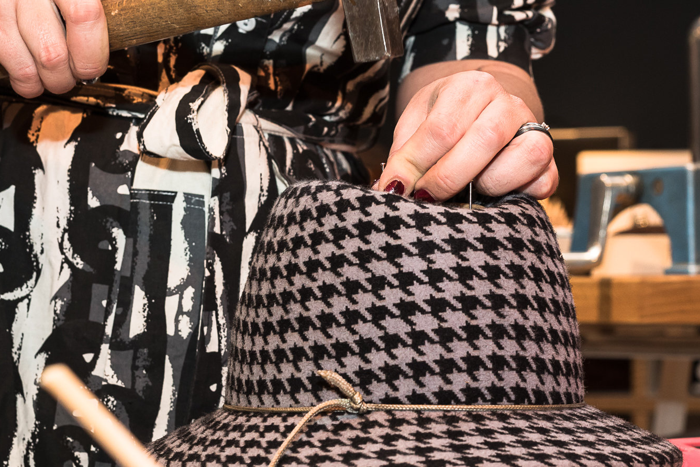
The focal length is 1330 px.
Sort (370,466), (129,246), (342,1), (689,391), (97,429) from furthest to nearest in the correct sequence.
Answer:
(689,391) > (129,246) > (342,1) > (370,466) > (97,429)

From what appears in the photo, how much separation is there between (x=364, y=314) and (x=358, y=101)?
44cm

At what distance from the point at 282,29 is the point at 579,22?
13.6ft

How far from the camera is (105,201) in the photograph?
32.8 inches

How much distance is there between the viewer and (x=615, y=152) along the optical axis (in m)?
3.04

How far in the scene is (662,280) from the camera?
5.59ft

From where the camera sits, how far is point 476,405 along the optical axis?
50 centimetres

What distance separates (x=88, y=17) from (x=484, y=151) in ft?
0.70

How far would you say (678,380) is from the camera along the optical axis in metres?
2.88

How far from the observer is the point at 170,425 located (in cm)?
80

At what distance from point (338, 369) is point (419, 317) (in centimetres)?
4

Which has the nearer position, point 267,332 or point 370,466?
point 370,466

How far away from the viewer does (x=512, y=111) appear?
2.21 feet

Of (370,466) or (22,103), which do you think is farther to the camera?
(22,103)

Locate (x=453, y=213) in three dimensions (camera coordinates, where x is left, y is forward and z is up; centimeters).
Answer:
(-4, 53, 1)

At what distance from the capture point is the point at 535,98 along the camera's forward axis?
89cm

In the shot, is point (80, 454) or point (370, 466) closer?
point (370, 466)

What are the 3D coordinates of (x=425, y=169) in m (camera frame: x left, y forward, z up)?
(-0.04, 0.65, 0.03)

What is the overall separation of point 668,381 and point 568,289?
2406 mm

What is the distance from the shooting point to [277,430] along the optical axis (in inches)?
19.5

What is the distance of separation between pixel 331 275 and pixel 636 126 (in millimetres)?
4386

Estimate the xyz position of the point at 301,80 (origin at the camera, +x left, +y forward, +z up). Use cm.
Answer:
(3, 89, 10)

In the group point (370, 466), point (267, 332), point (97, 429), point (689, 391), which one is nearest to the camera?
point (97, 429)
